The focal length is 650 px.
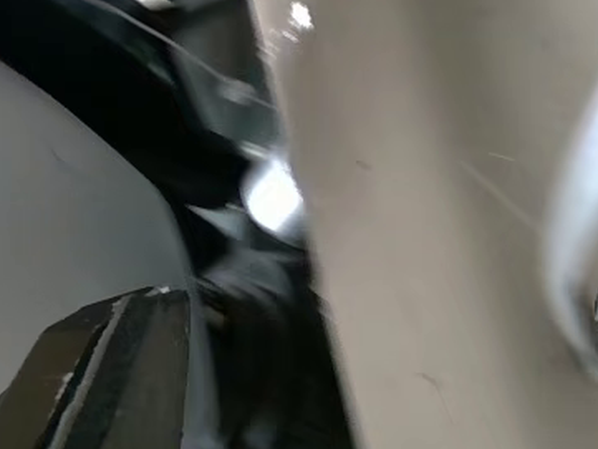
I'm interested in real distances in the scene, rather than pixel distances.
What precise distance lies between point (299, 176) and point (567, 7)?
10.4cm

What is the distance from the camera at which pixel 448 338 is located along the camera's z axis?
17.4 cm

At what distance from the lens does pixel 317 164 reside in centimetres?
23.1

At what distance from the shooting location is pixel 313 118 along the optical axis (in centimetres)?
24.0

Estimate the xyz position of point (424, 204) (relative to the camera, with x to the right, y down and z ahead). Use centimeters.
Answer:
(3.8, -0.6, 19.4)

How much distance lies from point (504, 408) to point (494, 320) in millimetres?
23

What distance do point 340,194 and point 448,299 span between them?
0.191 ft

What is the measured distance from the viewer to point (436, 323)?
0.178 meters

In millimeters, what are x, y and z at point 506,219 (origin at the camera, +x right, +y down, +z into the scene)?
(56, -1, 173)

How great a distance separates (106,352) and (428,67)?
16.4cm

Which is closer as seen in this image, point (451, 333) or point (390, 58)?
point (451, 333)

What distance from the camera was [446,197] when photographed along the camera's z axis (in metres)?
0.190

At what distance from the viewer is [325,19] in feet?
0.828

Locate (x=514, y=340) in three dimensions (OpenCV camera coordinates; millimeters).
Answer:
(54, 29, 160)

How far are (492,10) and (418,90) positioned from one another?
3.3 centimetres

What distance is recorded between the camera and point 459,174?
0.189 metres

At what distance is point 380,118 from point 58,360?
0.537 ft

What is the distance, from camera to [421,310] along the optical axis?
183 mm

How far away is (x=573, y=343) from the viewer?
0.485 ft
